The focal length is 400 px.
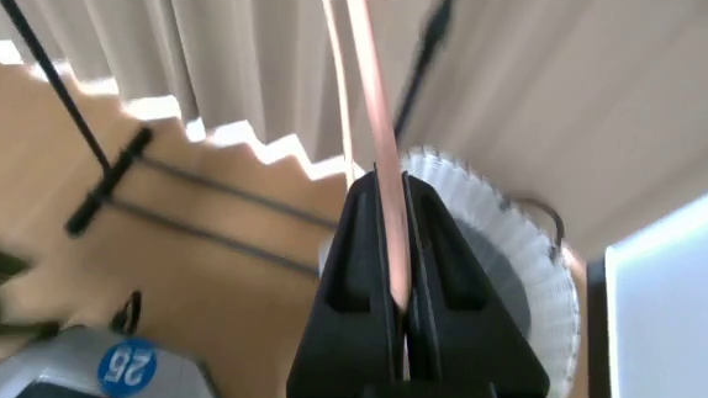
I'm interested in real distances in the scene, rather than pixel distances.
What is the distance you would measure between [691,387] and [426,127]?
2.740 feet

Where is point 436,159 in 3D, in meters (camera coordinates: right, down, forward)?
(0.177, -0.086, 0.866)

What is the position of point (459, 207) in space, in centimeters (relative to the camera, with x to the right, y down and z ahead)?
(24.2, 1.9, 91.6)

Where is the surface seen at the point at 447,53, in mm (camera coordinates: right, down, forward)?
(202, -315, 867)

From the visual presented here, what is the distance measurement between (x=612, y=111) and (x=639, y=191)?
0.278 m

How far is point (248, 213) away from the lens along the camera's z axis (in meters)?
1.144

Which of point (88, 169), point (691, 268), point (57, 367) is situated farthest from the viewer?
point (88, 169)

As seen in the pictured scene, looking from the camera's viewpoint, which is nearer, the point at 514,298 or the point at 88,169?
the point at 514,298

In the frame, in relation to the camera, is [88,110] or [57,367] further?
[88,110]

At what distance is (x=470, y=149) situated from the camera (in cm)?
110.4

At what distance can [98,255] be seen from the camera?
1036 mm

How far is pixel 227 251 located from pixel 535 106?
2.847 ft

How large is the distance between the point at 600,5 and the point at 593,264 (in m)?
0.798

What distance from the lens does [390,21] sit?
83.0 cm

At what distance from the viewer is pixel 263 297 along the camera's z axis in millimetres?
1041

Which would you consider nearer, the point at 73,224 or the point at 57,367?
the point at 57,367

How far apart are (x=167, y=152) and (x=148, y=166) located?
0.069 meters

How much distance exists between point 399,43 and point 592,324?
965 millimetres

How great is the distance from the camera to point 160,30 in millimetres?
992

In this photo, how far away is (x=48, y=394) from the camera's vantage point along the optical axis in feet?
2.144

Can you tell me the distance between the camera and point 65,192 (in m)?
1.097

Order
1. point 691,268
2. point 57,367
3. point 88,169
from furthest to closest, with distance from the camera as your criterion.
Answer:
1. point 88,169
2. point 691,268
3. point 57,367

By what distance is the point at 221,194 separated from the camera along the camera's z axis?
115.9cm
